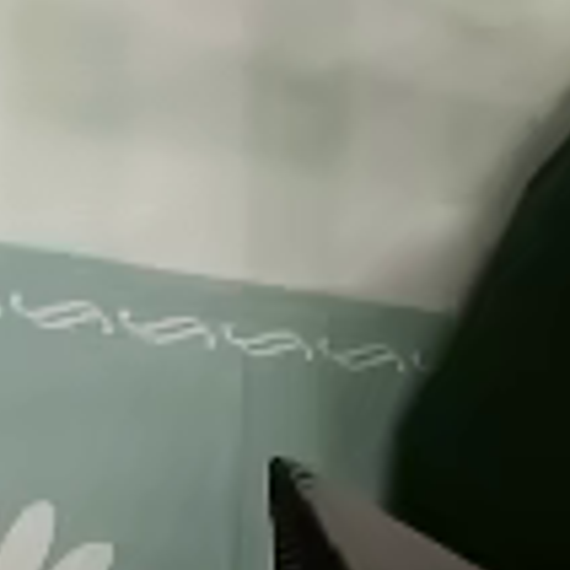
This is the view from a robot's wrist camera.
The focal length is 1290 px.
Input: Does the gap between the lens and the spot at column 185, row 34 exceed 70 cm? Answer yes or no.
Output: No
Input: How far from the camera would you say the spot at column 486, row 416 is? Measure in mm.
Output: Roughly 413 mm from the viewpoint.
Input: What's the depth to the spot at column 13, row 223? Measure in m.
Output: 0.375 m.
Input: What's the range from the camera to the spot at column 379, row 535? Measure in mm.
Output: Around 101 mm.
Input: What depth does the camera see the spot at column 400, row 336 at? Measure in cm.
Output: The depth is 43.4 cm.
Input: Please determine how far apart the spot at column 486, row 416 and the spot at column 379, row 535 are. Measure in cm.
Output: Close to 31.7 cm.
